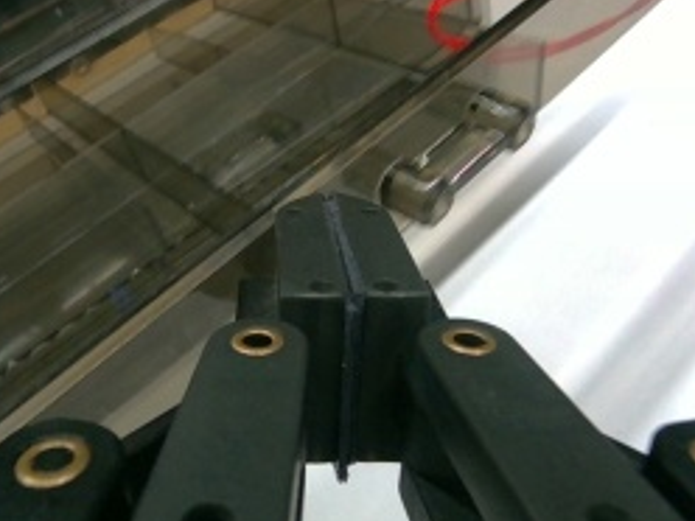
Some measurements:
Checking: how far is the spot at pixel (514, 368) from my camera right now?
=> ~7.5 cm
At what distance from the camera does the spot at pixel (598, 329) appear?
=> ~18.1 cm
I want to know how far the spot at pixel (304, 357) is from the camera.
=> ~7.4 cm
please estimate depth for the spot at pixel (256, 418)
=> ~6.3 cm
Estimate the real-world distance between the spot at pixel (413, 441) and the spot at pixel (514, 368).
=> ~1.9 cm
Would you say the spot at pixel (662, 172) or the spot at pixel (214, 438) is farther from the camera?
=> the spot at pixel (662, 172)
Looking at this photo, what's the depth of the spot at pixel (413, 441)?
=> ~8.5 cm
